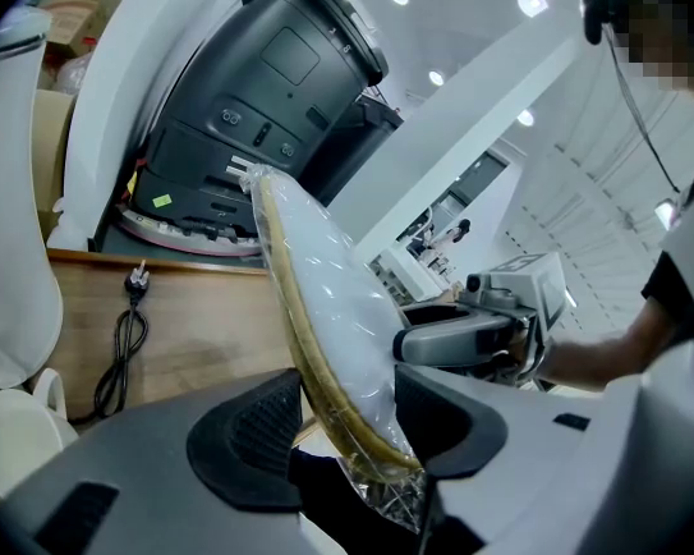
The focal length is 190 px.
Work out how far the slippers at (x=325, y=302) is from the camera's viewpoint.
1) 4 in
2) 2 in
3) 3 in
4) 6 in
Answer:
1
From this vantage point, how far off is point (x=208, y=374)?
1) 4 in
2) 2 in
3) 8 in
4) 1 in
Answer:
3
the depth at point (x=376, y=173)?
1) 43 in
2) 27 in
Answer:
2
